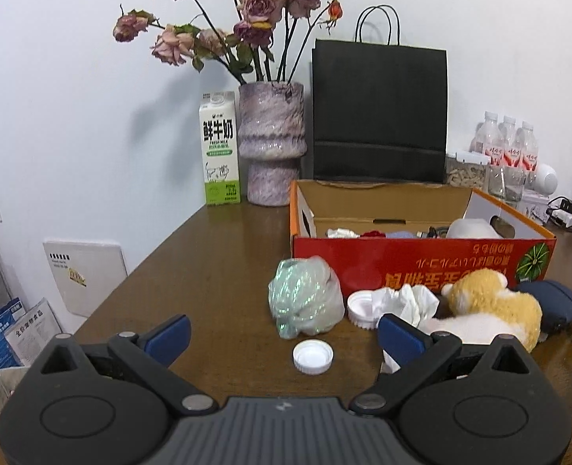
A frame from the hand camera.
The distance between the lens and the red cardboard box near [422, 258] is 26 cm.
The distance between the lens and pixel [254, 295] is 30 cm.
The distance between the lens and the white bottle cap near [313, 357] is 21 cm.
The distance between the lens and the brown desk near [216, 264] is 37 cm.
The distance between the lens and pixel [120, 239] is 80 cm.
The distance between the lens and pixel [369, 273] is 27 cm.
